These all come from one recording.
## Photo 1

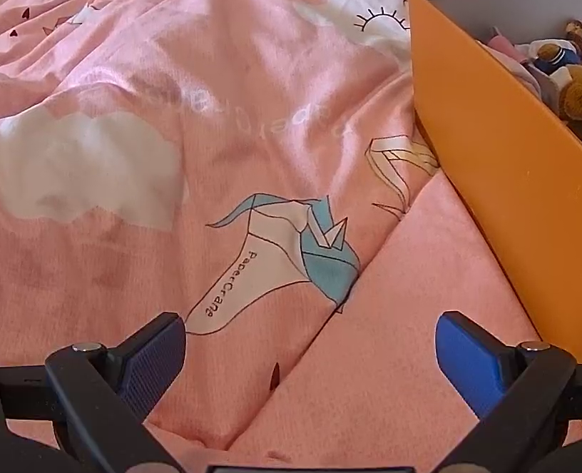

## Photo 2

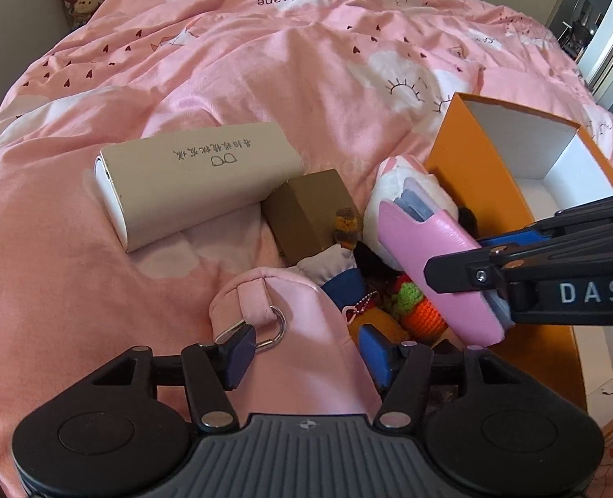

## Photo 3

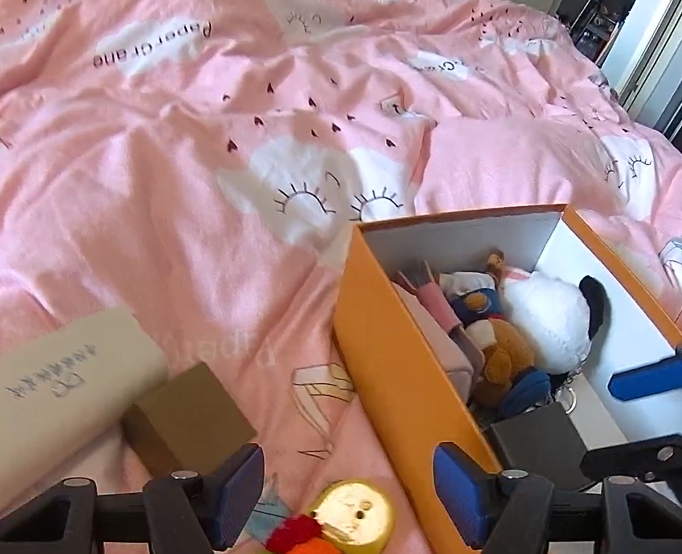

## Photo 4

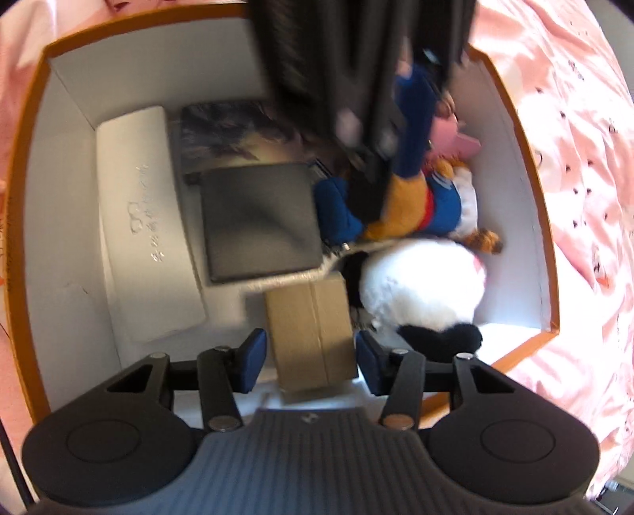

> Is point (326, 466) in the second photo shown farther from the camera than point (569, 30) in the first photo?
no
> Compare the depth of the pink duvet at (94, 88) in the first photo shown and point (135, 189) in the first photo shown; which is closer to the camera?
point (135, 189) in the first photo shown
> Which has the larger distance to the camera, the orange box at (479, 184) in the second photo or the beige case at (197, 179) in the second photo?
orange box
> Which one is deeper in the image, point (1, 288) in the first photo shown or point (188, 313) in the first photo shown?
point (188, 313) in the first photo shown
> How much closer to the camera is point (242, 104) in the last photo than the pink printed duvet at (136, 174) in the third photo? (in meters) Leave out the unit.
0.175
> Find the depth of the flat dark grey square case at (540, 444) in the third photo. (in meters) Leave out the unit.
0.319
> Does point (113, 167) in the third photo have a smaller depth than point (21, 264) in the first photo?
no
